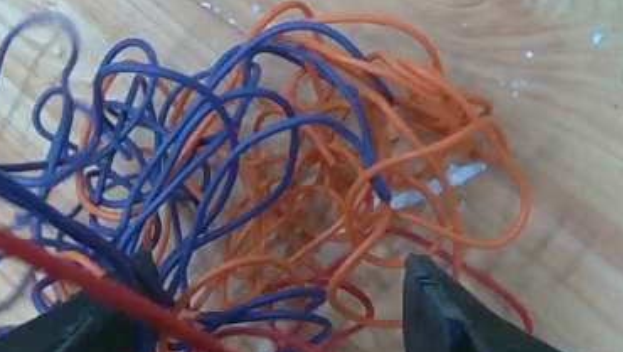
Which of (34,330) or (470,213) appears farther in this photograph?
(470,213)

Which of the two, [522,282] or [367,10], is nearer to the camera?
[522,282]

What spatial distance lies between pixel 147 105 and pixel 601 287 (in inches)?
4.79

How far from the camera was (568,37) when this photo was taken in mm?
178

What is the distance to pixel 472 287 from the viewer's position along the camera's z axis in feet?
0.568

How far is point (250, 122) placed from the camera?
186mm

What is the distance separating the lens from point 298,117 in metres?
0.172

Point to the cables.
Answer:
[278, 186]

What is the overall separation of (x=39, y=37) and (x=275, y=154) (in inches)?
3.68

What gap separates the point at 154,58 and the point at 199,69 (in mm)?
15

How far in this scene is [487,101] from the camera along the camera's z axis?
7.05 inches

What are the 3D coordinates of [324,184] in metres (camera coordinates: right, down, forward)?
(0.003, 0.002, 0.178)

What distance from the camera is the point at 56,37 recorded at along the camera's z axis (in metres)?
0.222

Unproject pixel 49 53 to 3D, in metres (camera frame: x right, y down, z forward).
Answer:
(-0.080, -0.038, 0.222)

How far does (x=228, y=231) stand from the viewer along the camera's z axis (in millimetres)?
176

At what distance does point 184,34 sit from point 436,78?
0.251 ft

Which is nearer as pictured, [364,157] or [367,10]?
[364,157]

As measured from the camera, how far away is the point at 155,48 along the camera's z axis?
211 millimetres
